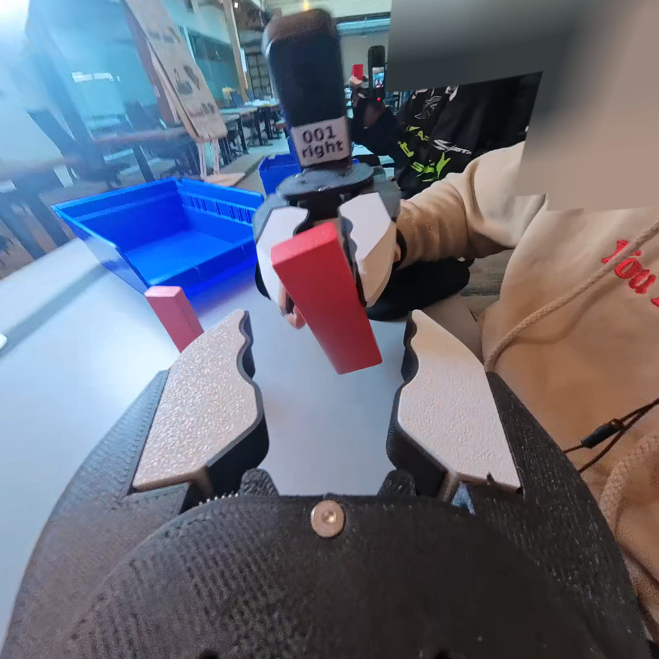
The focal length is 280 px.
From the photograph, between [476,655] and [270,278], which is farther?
[270,278]

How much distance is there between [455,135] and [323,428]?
0.95 meters

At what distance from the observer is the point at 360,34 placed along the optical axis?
4.98 meters

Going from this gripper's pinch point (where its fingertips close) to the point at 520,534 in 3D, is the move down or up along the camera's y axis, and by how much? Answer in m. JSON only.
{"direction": "down", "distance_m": 0.047}

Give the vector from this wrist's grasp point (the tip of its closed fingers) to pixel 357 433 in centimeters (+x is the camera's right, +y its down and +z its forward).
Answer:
(2.4, 9.5, 8.5)

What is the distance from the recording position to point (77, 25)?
11.566 ft

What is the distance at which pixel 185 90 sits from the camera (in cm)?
90.6

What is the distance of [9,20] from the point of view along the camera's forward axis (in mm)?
382

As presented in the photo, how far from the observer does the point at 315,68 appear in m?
0.17

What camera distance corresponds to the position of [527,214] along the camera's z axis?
290 mm

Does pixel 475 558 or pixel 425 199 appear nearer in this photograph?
pixel 475 558

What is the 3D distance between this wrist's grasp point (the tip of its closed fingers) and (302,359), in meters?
0.16

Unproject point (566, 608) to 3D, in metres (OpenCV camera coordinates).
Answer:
(0.035, 0.041, 0.041)

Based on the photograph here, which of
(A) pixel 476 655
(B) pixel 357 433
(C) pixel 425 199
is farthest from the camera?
(C) pixel 425 199

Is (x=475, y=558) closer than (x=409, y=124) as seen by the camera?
Yes

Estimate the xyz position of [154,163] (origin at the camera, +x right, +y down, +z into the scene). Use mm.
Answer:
(-2369, -2248, 3737)

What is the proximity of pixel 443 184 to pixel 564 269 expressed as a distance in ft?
0.76

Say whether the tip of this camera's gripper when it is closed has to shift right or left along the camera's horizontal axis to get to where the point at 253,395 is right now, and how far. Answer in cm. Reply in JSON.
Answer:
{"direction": "left", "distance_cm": 2.2}

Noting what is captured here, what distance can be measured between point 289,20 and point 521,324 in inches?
9.54

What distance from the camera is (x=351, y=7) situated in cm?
483.7

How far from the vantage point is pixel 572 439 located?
0.17m

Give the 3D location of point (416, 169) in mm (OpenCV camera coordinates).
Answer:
(277, -510, 879)

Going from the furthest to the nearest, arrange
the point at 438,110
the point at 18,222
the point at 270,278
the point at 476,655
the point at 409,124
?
the point at 409,124 > the point at 438,110 > the point at 18,222 > the point at 270,278 > the point at 476,655

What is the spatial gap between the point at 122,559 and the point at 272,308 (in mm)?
335

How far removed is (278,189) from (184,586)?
0.703 feet

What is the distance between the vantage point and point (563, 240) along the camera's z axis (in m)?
0.22

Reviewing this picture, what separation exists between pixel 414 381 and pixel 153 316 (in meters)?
0.39
